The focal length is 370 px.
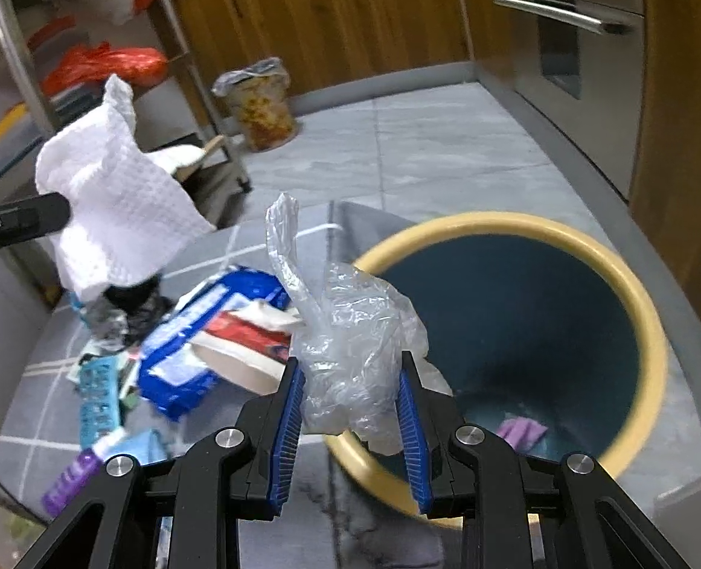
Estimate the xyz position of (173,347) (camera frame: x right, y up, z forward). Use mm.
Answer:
(-162, -58, 310)

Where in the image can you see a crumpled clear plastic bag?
[351,348]

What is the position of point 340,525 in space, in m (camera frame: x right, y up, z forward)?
(-0.006, -0.154, 0.201)

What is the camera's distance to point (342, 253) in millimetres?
392

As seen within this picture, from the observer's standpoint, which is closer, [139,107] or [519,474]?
[519,474]

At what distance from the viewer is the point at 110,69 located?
479 mm

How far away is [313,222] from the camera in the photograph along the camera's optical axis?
43.0 cm

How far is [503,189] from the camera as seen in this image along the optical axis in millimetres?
770

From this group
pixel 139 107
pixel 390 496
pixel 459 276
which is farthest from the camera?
pixel 139 107

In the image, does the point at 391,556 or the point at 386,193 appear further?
the point at 386,193

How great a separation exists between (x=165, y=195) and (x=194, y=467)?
0.101 metres

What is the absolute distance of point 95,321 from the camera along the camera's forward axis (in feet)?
1.093

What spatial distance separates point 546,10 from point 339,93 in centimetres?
104.0

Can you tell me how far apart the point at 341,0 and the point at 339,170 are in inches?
29.10

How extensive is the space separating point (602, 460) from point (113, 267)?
261 millimetres

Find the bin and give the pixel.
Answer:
(646, 335)

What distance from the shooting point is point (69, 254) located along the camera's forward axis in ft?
0.404

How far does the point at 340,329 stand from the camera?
121 mm

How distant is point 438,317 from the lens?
382 mm
